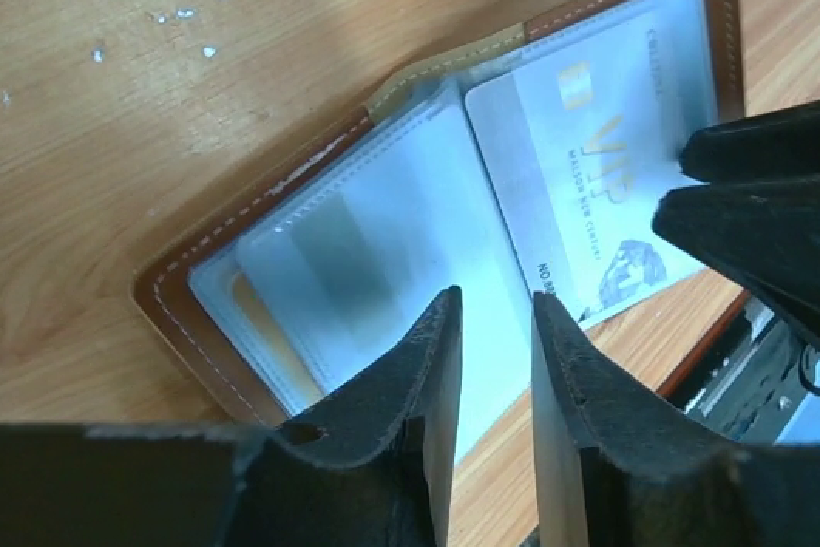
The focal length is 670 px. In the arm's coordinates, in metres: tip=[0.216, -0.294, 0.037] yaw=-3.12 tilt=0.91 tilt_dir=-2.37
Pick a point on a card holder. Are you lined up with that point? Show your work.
Card holder: at (243, 340)
Spot straight below the gripper: (452, 284)
Error right in the image ≈ -0.049 m
Error up in the image ≈ 0.001 m
Image right, in the arm's axes = (cos(yaw), sin(yaw)) = (cos(-3.12), sin(-3.12)) = (-1.000, -0.022)
Image up, in the arm's axes = (-sin(yaw), cos(yaw)) = (0.022, -1.000)
Move = error right * image right + error up * image up = -0.049 * (-1.000, -0.022) + 0.001 * (0.022, -1.000) = (0.049, 0.000) m
Goal = tip + move = (0.216, -0.294) + (0.049, 0.000) = (0.265, -0.294) m
Length of the move = sqrt(0.049^2 + 0.000^2) = 0.049 m
Lined up (within 0.02 m)? 0.049 >= 0.02, so no
